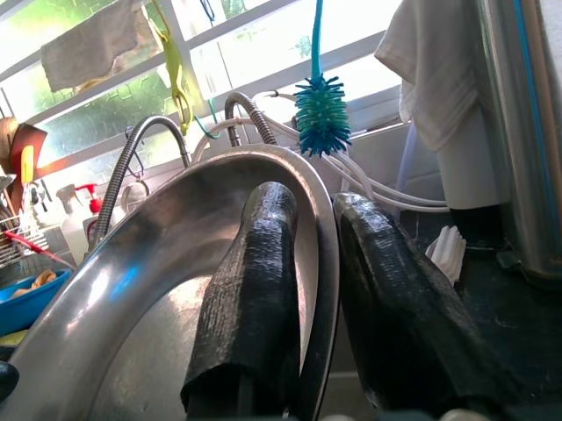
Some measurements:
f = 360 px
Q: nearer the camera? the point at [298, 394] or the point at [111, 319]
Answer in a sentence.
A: The closer one is the point at [298, 394].
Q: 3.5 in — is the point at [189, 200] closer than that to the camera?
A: no
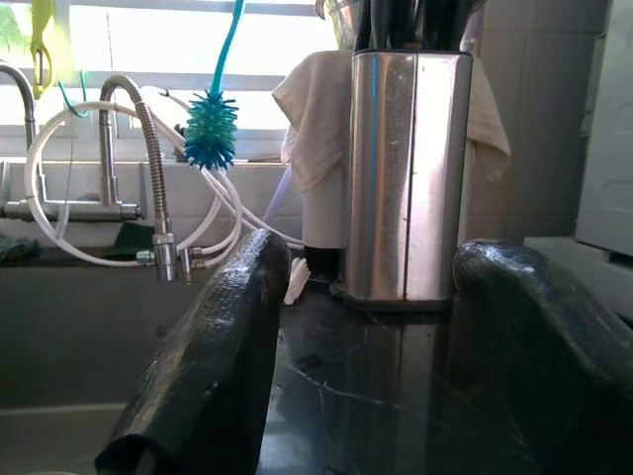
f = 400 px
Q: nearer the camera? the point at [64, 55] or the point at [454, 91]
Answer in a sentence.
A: The closer one is the point at [454, 91].
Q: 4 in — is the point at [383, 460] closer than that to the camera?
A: no
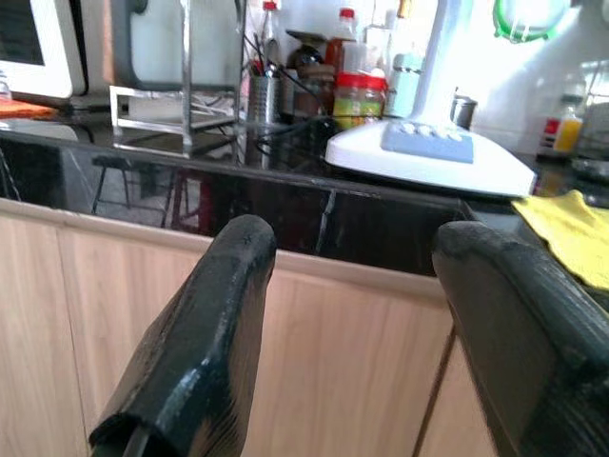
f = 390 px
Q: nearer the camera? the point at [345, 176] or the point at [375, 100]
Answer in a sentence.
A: The closer one is the point at [345, 176].
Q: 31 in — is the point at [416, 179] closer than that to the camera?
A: yes
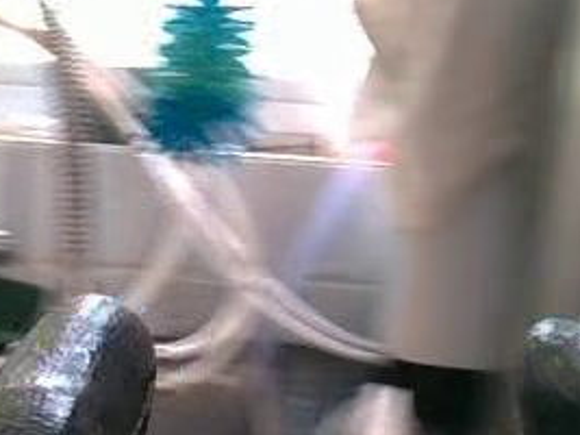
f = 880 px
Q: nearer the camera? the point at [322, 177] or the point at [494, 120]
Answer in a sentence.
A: The closer one is the point at [494, 120].
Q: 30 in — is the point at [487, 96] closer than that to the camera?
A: yes
